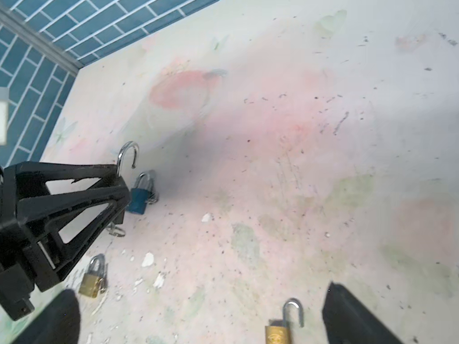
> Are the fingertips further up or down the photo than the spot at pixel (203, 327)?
up
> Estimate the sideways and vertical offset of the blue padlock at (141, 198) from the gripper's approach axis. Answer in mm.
79 mm to the left and 201 mm down
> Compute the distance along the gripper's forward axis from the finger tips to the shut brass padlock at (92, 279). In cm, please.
24.3 cm
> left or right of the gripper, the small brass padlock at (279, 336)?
right
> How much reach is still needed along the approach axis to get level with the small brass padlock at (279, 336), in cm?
9.7 cm
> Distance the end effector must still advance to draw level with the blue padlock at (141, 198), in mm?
299 mm
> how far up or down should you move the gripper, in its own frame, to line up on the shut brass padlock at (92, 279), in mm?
294 mm down
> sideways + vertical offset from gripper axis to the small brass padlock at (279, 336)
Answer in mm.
73 mm to the right and 181 mm down
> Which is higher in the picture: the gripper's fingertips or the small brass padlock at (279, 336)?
the gripper's fingertips
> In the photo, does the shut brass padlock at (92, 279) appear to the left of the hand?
yes
